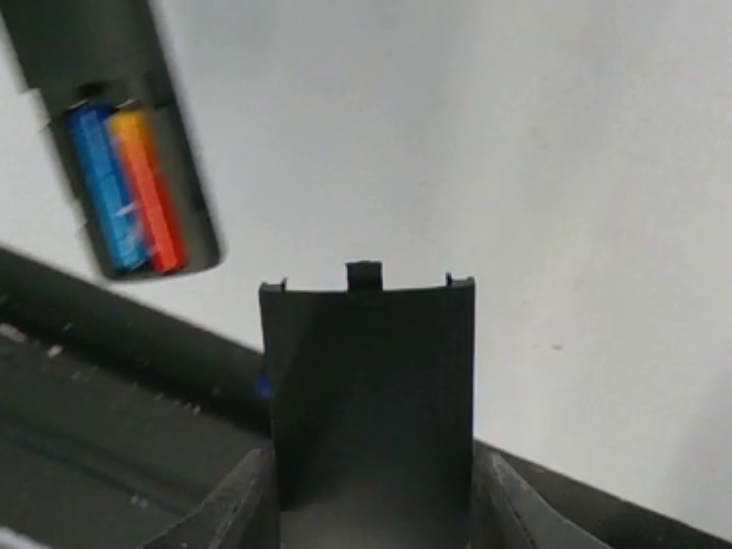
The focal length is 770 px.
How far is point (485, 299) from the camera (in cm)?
33.9
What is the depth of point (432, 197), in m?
0.327
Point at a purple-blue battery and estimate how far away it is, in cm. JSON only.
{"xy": [110, 199], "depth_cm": 20.3}
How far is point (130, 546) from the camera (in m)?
0.418
